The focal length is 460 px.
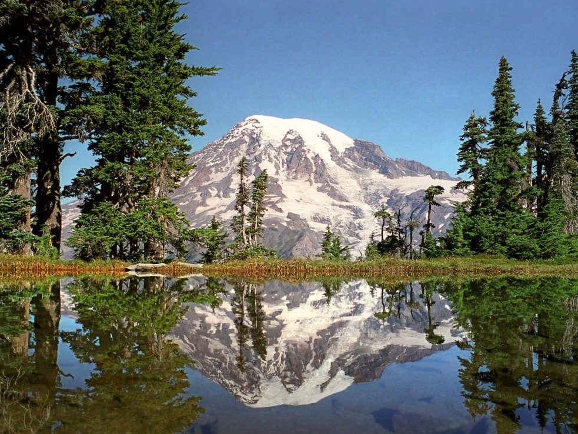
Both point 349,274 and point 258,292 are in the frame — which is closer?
point 258,292

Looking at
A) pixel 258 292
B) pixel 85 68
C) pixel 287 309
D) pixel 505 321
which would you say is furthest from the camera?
pixel 85 68

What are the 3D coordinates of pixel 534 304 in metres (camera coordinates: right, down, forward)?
(7.92, 2.84, 14.78)

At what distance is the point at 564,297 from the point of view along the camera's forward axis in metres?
17.6

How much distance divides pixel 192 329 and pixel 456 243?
39.2m

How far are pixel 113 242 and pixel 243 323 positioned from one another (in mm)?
23082

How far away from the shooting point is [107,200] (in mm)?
33949

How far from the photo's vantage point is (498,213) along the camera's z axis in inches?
1789

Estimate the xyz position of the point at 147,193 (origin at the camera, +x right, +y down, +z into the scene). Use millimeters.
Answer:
(-10410, -1754, 33582)

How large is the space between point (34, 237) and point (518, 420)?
97.3ft

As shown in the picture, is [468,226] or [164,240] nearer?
[164,240]

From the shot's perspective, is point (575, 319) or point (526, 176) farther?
point (526, 176)

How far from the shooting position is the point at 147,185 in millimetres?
33391

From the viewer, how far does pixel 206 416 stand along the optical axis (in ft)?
16.4

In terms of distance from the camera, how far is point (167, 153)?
33603mm

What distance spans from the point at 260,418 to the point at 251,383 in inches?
49.5

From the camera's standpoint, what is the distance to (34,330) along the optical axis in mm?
8971

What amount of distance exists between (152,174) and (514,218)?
112ft

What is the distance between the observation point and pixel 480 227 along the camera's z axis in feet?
145

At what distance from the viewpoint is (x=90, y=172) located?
32.3 metres

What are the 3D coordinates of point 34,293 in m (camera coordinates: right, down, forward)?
(-8.76, 2.62, 15.66)

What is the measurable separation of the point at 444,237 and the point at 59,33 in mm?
38466

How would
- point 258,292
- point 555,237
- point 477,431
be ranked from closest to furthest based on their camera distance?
point 477,431 < point 258,292 < point 555,237
